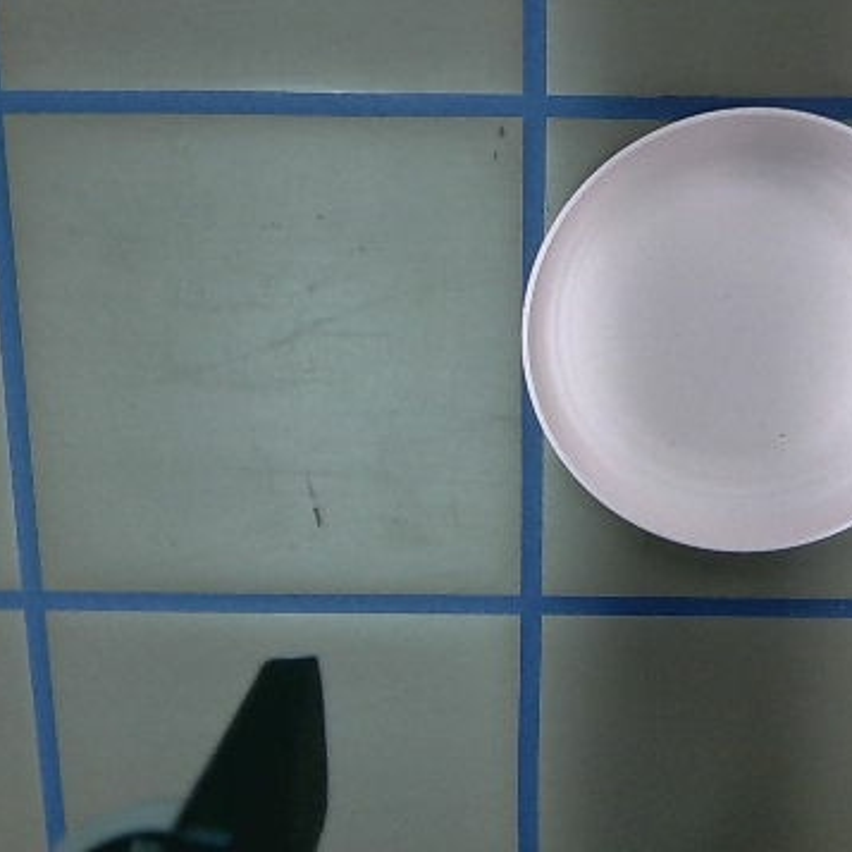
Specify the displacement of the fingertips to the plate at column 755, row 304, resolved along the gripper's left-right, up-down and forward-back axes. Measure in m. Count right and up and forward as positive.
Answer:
0.073, 0.011, 0.346
